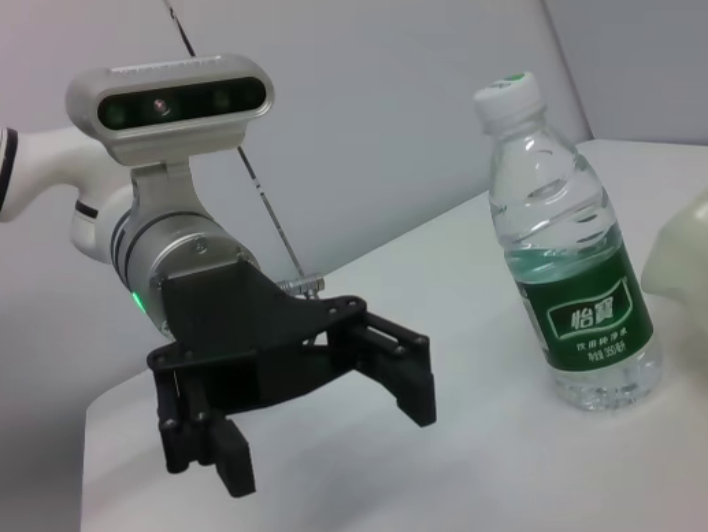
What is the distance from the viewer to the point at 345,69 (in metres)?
0.82

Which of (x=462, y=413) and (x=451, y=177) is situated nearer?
(x=462, y=413)

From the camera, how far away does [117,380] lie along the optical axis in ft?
2.70

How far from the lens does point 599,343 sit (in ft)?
1.33

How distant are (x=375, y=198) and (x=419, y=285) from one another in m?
0.18

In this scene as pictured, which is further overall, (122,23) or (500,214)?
(122,23)

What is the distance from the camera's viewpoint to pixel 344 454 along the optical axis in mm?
502

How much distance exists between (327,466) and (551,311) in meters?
0.17

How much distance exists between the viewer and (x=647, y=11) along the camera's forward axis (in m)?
0.71

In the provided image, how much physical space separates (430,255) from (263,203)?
0.604ft

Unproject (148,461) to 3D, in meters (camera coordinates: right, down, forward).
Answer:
(-0.150, 0.143, 0.619)

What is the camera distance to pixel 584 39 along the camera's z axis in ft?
2.69

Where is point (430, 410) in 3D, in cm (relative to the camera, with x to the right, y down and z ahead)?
(3.0, 5.6, 32.0)

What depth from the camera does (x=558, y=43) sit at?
864 millimetres

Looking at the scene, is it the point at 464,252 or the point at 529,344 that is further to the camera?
the point at 464,252

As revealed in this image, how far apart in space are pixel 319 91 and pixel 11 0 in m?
0.28

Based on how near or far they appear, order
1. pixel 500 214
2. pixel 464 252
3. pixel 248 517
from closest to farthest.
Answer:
1. pixel 500 214
2. pixel 248 517
3. pixel 464 252

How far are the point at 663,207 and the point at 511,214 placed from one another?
292 millimetres

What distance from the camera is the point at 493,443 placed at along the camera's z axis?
445 mm

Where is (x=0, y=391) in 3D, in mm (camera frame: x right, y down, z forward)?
(-328, 117, 795)

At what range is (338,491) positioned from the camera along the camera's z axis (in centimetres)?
46.8

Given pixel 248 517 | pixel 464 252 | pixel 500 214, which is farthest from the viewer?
pixel 464 252

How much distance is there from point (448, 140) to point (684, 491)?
1.852 feet
